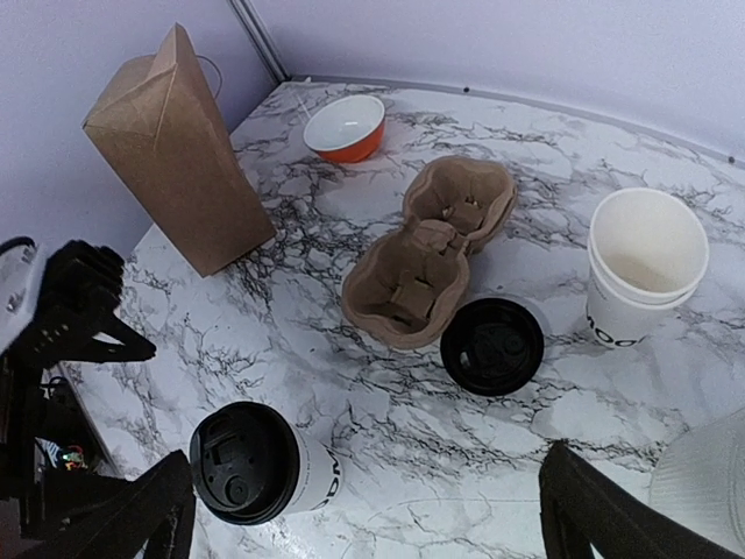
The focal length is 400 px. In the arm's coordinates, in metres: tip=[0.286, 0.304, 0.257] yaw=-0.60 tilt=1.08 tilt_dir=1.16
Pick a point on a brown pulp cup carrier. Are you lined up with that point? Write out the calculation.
Brown pulp cup carrier: pixel (404, 290)
Where the gripper would land if lowered vertically: (462, 500)
Offset right in the picture ≈ -0.036 m
Offset up in the picture ≈ 0.201 m
Picture right, in the arm's axes = (cos(yaw), sin(yaw)) = (cos(-0.60), sin(-0.60)) = (0.825, -0.565)
Picture up, in the arm's axes = (-sin(yaw), cos(yaw)) = (0.565, 0.825)
Move = offset right × picture right + offset up × picture up = -0.036 × (0.825, -0.565) + 0.201 × (0.565, 0.825) = (0.084, 0.186) m
New position = tip + move = (0.286, 0.304) + (0.084, 0.186) = (0.370, 0.490) m
Length of the move = √(0.084² + 0.186²) = 0.204 m
Lined up (within 0.02 m)? 0.204 ≥ 0.02, so no
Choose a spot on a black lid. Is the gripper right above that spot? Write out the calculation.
Black lid: pixel (492, 340)
Where the gripper would land if lowered vertically: (462, 500)
Offset right in the picture ≈ 0.042 m
Offset up in the picture ≈ 0.138 m
Picture right, in the arm's axes = (cos(yaw), sin(yaw)) = (cos(-0.60), sin(-0.60)) = (0.825, -0.565)
Picture up, in the arm's axes = (-sin(yaw), cos(yaw)) = (0.565, 0.825)
Move = offset right × picture right + offset up × picture up = 0.042 × (0.825, -0.565) + 0.138 × (0.565, 0.825) = (0.113, 0.090) m
New position = tip + move = (0.286, 0.304) + (0.113, 0.090) = (0.399, 0.394) m
Length of the move = √(0.113² + 0.090²) = 0.144 m
Lined up (within 0.02 m)? 0.144 ≥ 0.02, so no
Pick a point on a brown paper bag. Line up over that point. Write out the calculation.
Brown paper bag: pixel (156, 125)
Where the gripper would land if lowered vertically: (462, 500)
Offset right in the picture ≈ -0.230 m
Offset up in the picture ≈ 0.317 m
Picture right, in the arm's axes = (cos(yaw), sin(yaw)) = (cos(-0.60), sin(-0.60)) = (0.825, -0.565)
Picture up, in the arm's axes = (-sin(yaw), cos(yaw)) = (0.565, 0.825)
Move = offset right × picture right + offset up × picture up = -0.230 × (0.825, -0.565) + 0.317 × (0.565, 0.825) = (-0.011, 0.391) m
New position = tip + move = (0.286, 0.304) + (-0.011, 0.391) = (0.275, 0.695) m
Length of the move = √((-0.011)² + 0.391²) = 0.391 m
Lined up to begin with (within 0.02 m)? 0.391 ≥ 0.02, so no
